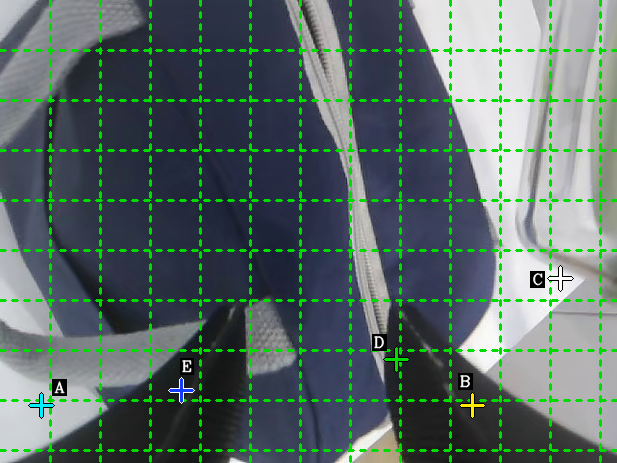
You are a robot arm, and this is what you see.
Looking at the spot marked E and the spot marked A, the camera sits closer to the spot marked E.
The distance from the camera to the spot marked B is 7.5 centimeters.
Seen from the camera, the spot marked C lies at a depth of 61.4 centimeters.
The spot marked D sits 10.9 centimeters from the camera.
